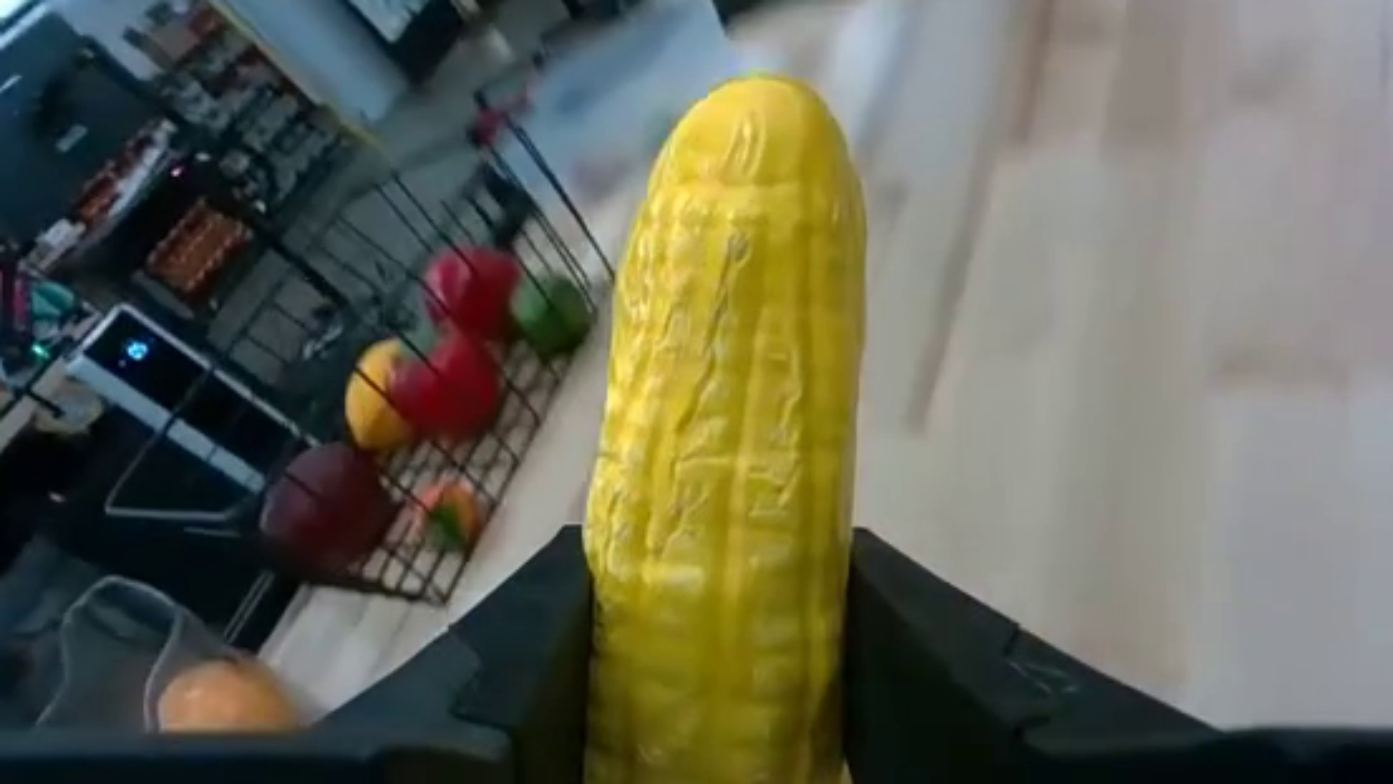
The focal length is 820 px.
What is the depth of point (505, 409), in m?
0.51
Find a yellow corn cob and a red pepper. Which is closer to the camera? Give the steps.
Yellow corn cob: at (719, 497), depth ≈ 8.3 cm
Red pepper: at (444, 389), depth ≈ 48.6 cm
Compare the depths: 8.3 < 48.6
Answer: yellow corn cob
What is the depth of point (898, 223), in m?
0.39
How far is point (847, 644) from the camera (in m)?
0.09
